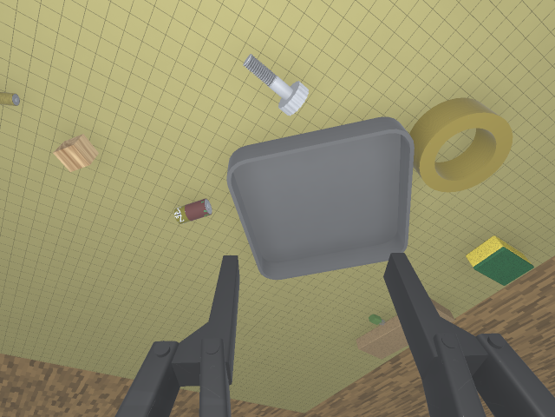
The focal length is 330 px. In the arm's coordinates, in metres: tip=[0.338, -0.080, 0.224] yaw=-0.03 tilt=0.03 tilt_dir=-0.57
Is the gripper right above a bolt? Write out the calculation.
Bolt: pixel (287, 93)
Going straight down, the gripper lands at: (275, 62)
Offset right in the picture ~ 0.012 m
Offset up in the picture ~ -0.026 m
Picture right, in the arm's axes = (cos(yaw), sin(yaw)) = (cos(-0.03), sin(-0.03)) = (1.000, -0.030)
Picture up, in the arm's axes = (-sin(yaw), cos(yaw)) = (0.030, 1.000)
Move = offset right * picture right + offset up * picture up = 0.012 * (1.000, -0.030) + (-0.026) * (0.030, 1.000) = (0.011, -0.026) m
New position = tip + move = (0.338, -0.080) + (0.011, -0.026) = (0.349, -0.106) m
Length of the move = sqrt(0.011**2 + (-0.026)**2) = 0.028 m
Lined up (within 0.02 m)? 0.028 >= 0.02, so no
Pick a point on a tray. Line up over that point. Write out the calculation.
Tray: pixel (325, 197)
Going straight down, the gripper lands at: (275, 62)
Offset right in the picture ~ 0.079 m
Offset up in the picture ~ -0.195 m
Picture right, in the arm's axes = (cos(yaw), sin(yaw)) = (cos(-0.03), sin(-0.03)) = (1.000, -0.030)
Picture up, in the arm's axes = (-sin(yaw), cos(yaw)) = (0.030, 1.000)
Move = offset right * picture right + offset up * picture up = 0.079 * (1.000, -0.030) + (-0.195) * (0.030, 1.000) = (0.073, -0.197) m
New position = tip + move = (0.338, -0.080) + (0.073, -0.197) = (0.411, -0.277) m
Length of the move = sqrt(0.073**2 + (-0.197)**2) = 0.210 m
Lined up before moving (within 0.02 m)? 0.210 >= 0.02, so no
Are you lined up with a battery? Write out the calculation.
Battery: pixel (192, 211)
Going straight down, the gripper lands at: (275, 62)
Offset right in the picture ~ -0.120 m
Offset up in the picture ~ -0.200 m
Picture right, in the arm's axes = (cos(yaw), sin(yaw)) = (cos(-0.03), sin(-0.03)) = (1.000, -0.030)
Picture up, in the arm's axes = (-sin(yaw), cos(yaw)) = (0.030, 1.000)
Move = offset right * picture right + offset up * picture up = -0.120 * (1.000, -0.030) + (-0.200) * (0.030, 1.000) = (-0.126, -0.196) m
New position = tip + move = (0.338, -0.080) + (-0.126, -0.196) = (0.212, -0.276) m
Length of the move = sqrt((-0.126)**2 + (-0.196)**2) = 0.233 m
Lined up (within 0.02 m)? 0.233 >= 0.02, so no
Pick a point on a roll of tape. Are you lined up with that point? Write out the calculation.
Roll of tape: pixel (473, 157)
Going straight down, the gripper lands at: (275, 62)
Offset right in the picture ~ 0.275 m
Offset up in the picture ~ -0.117 m
Picture right, in the arm's axes = (cos(yaw), sin(yaw)) = (cos(-0.03), sin(-0.03)) = (1.000, -0.030)
Picture up, in the arm's axes = (-sin(yaw), cos(yaw)) = (0.030, 1.000)
Move = offset right * picture right + offset up * picture up = 0.275 * (1.000, -0.030) + (-0.117) * (0.030, 1.000) = (0.271, -0.125) m
New position = tip + move = (0.338, -0.080) + (0.271, -0.125) = (0.609, -0.205) m
Length of the move = sqrt(0.271**2 + (-0.125)**2) = 0.298 m
Lined up (within 0.02 m)? 0.298 >= 0.02, so no
